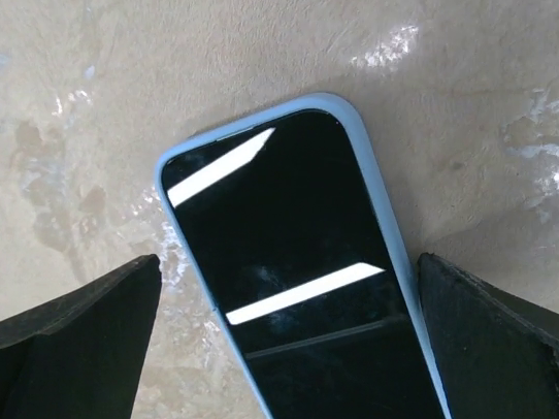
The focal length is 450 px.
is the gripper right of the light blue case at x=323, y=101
nope
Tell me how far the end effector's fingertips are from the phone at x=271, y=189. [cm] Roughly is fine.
3
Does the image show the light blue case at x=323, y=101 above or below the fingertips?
above
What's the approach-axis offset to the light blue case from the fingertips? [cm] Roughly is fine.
3
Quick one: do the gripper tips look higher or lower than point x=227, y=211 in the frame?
lower
